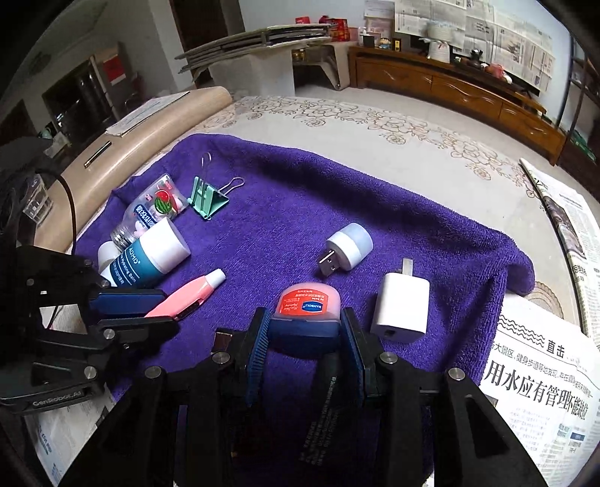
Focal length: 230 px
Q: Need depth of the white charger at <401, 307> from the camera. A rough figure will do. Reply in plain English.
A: The white charger at <401, 307> has a depth from the camera of 98 mm.
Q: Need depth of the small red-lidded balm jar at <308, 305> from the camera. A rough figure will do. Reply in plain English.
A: The small red-lidded balm jar at <308, 305> has a depth from the camera of 110 mm.
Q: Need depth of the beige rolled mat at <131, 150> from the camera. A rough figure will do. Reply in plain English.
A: The beige rolled mat at <131, 150> has a depth from the camera of 271 mm.
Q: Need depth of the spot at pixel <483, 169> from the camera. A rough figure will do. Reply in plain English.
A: The spot at pixel <483, 169> has a depth from the camera of 193 mm.
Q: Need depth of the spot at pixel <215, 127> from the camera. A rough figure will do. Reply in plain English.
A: The spot at pixel <215, 127> has a depth from the camera of 318 mm.
